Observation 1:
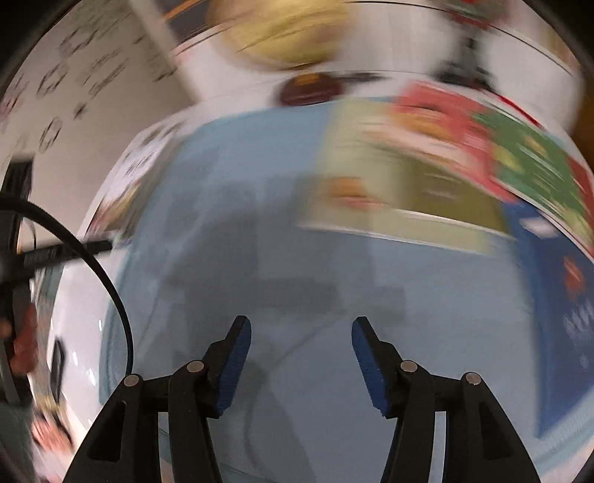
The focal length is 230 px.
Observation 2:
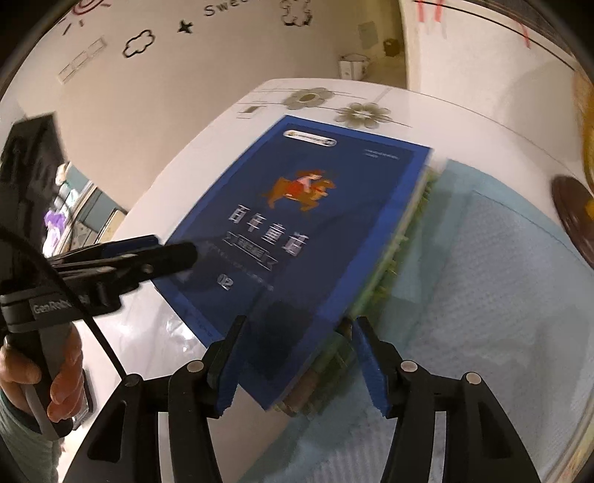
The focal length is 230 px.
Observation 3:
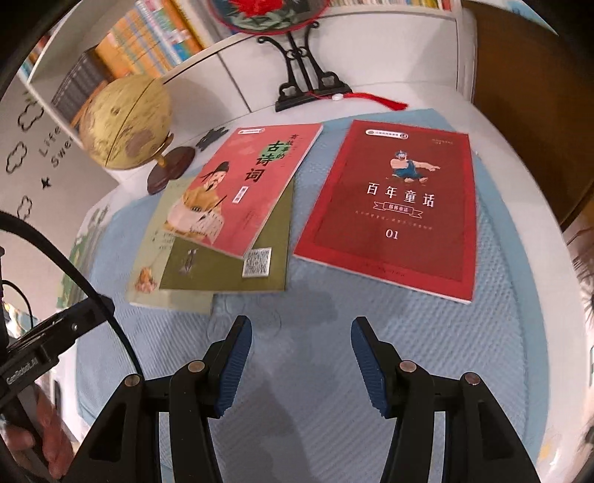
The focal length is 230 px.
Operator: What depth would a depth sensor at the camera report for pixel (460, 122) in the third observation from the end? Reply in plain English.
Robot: It's 18.7 cm away.
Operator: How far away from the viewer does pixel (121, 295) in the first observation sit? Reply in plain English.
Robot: The camera is 21.8 cm from pixel (121, 295) in the first observation.
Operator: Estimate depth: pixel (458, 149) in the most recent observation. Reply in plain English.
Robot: It's 20.4 cm away.
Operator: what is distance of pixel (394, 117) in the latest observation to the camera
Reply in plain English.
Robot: Around 27.1 cm.
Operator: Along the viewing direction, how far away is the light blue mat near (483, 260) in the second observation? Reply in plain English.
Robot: The camera is 13.2 cm from the light blue mat near (483, 260) in the second observation.
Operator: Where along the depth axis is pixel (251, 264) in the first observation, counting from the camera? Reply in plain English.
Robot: It's 18.6 cm away.
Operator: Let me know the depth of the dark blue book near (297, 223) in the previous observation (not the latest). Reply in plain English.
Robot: It's roughly 15.2 cm from the lens.
